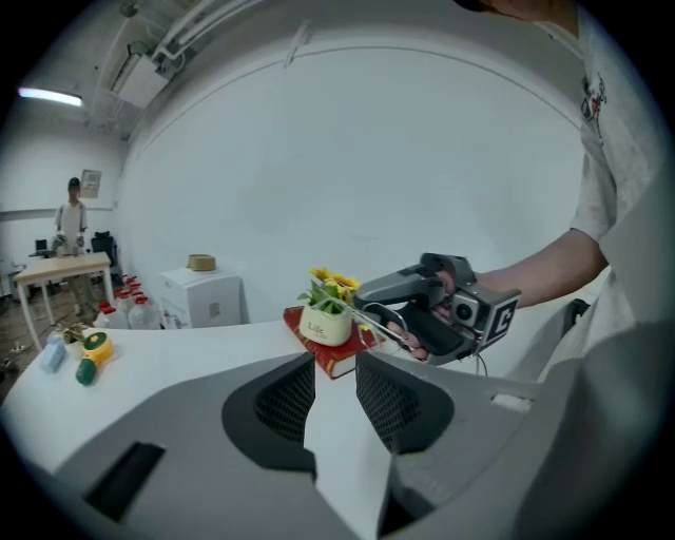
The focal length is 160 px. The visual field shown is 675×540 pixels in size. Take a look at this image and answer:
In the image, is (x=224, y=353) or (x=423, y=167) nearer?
(x=224, y=353)

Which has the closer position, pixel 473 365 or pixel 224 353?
pixel 224 353

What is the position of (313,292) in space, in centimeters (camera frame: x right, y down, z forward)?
(-5.6, 5.8, 37.5)

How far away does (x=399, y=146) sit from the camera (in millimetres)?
498

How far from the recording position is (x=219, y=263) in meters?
0.764

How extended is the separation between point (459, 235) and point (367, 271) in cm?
37.0

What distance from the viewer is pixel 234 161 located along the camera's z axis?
666 mm

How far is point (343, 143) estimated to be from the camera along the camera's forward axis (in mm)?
541

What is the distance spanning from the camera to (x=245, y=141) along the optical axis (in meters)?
0.637

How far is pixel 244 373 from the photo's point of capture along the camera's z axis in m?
0.066

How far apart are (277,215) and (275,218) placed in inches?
0.66

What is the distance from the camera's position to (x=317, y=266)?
2.064 ft

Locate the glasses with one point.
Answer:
(382, 320)

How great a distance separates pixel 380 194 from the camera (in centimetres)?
54.1

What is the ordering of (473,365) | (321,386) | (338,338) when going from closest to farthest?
(321,386) → (338,338) → (473,365)

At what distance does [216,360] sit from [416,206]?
74.6cm

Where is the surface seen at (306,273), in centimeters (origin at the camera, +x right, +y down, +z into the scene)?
(-12.7, 2.1, 64.6)

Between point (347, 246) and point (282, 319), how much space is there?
45.1 centimetres
